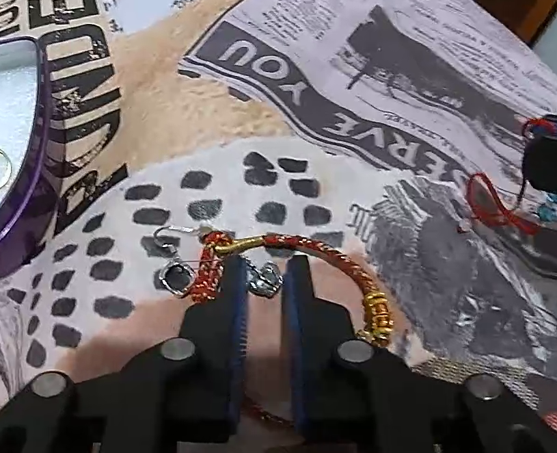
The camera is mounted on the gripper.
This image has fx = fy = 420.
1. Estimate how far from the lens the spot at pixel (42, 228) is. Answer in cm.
14.8 cm
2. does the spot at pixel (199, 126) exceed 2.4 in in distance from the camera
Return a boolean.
true
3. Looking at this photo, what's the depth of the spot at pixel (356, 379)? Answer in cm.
7.7 cm
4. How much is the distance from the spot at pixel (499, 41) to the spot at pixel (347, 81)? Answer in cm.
17.8 cm
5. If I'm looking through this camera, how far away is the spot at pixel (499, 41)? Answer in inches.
10.7 in
